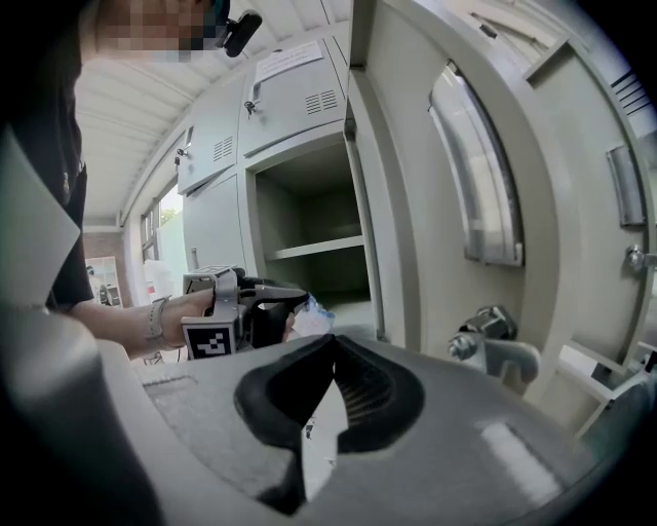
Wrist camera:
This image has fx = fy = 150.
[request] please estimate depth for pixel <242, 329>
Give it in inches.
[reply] About 6.0in.
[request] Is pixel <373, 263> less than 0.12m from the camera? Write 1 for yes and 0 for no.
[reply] 0
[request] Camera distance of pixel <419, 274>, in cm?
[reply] I'd say 12.7cm.
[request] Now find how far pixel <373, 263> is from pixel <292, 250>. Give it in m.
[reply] Best guess: 0.197m.
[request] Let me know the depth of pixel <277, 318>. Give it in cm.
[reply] Somewhere near 21.4cm.
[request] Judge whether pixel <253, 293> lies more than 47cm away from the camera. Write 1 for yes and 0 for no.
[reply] 0
